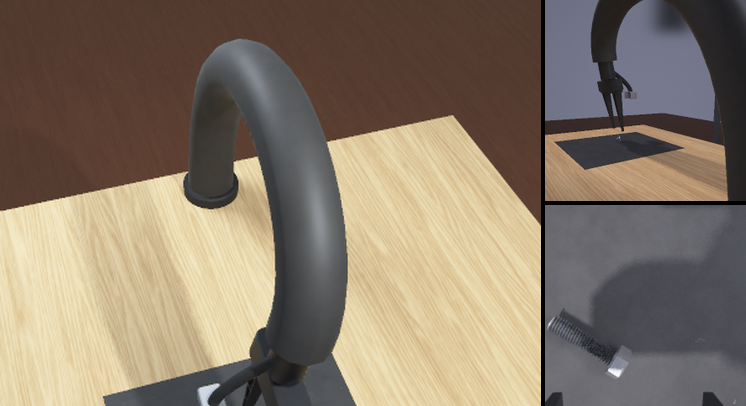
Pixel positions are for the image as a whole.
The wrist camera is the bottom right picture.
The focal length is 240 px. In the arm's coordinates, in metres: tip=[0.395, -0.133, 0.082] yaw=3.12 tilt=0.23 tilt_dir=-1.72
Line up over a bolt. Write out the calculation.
Bolt: at (605, 354)
Spot straight below the gripper: (629, 364)
Error right in the picture ≈ -0.013 m
Error up in the picture ≈ 0.010 m
Picture right, in the arm's axes = (cos(yaw), sin(yaw)) = (cos(3.12), sin(3.12)) = (-1.000, 0.022)
Picture up, in the arm's axes = (-sin(yaw), cos(yaw)) = (-0.022, -1.000)
Move = error right × picture right + error up × picture up = -0.013 × (-1.000, 0.022) + 0.010 × (-0.022, -1.000) = (0.013, -0.010) m
Target = tip + move = (0.395, -0.133) + (0.013, -0.010) = (0.408, -0.143) m
Distance to move = √(0.013² + (-0.010)²) = 0.016 m
Lined up to begin with (within 0.02 m)? 0.016 < 0.02, so yes
